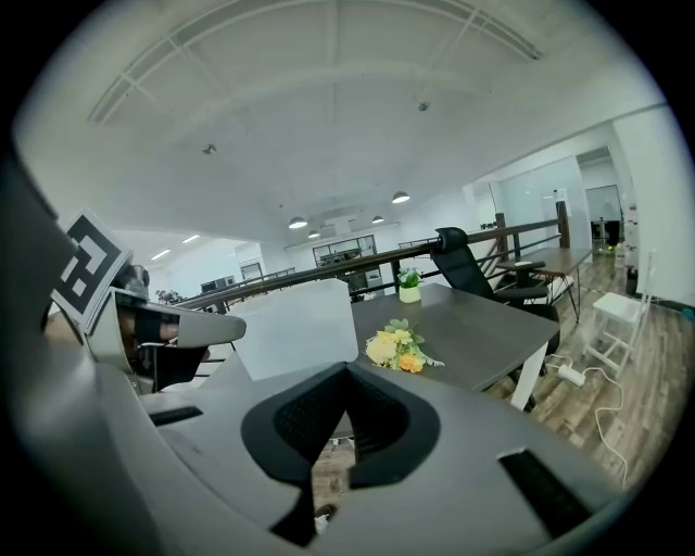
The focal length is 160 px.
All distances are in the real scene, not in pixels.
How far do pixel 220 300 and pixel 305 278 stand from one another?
698 millimetres

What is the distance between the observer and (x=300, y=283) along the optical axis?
107.2 cm

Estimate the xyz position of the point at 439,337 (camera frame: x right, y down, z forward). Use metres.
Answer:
(0.296, 0.192, 0.469)

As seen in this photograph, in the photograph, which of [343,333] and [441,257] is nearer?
[343,333]

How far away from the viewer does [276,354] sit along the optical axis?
38.7 cm

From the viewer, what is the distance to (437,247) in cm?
96.1

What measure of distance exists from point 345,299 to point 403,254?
783 mm

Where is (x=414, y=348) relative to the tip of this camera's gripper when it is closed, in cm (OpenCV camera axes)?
(18.4, 13.2, 28.6)

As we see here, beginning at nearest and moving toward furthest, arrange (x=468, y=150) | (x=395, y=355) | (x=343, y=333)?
1. (x=395, y=355)
2. (x=343, y=333)
3. (x=468, y=150)

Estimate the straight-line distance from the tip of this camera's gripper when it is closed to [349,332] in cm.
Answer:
35.2

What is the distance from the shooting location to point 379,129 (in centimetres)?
264.9

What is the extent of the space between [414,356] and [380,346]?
89mm

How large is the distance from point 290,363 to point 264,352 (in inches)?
2.95

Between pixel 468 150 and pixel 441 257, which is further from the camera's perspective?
pixel 468 150

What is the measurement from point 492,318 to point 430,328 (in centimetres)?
23.0

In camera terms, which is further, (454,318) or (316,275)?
(316,275)

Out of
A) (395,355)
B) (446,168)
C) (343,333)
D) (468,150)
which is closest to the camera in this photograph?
(395,355)

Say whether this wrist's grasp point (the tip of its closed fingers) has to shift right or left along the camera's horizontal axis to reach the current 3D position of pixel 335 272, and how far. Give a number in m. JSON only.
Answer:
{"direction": "left", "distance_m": 0.067}

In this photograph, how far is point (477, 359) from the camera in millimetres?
325

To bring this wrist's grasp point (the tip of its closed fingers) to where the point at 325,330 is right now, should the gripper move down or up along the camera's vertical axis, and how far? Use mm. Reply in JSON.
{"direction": "down", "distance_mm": 87}

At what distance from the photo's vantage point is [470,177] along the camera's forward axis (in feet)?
9.33

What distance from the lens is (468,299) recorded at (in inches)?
25.76

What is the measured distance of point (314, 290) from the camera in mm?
626

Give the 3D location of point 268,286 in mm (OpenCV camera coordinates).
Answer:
(-530, 61, 1061)

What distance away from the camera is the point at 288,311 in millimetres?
378

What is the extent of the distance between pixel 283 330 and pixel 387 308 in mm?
550

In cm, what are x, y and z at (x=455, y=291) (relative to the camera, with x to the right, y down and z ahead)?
(58.4, 7.7, 78.7)
